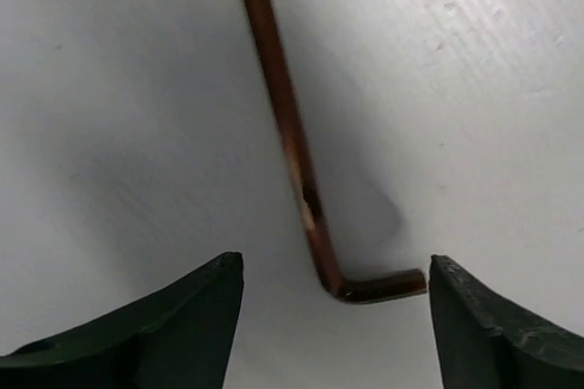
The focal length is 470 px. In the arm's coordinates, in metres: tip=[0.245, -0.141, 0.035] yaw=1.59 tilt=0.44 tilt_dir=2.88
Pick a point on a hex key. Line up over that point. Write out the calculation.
Hex key: pixel (405, 284)
Where the gripper would land: (327, 229)
Offset right in the image ≈ 0.031 m
Offset up in the image ≈ -0.026 m
Image right, in the arm's axes = (cos(yaw), sin(yaw)) = (cos(1.59), sin(1.59)) = (-0.019, 1.000)
Image up, in the arm's axes = (-sin(yaw), cos(yaw)) = (-1.000, -0.019)
Move = offset right * image right + offset up * image up = 0.031 * (-0.019, 1.000) + (-0.026) * (-1.000, -0.019) = (0.025, 0.031) m
New position = tip + move = (0.245, -0.141) + (0.025, 0.031) = (0.270, -0.110) m
Length of the move = sqrt(0.025^2 + 0.031^2) = 0.040 m
Lined up to begin with (within 0.02 m)? 0.040 >= 0.02, so no
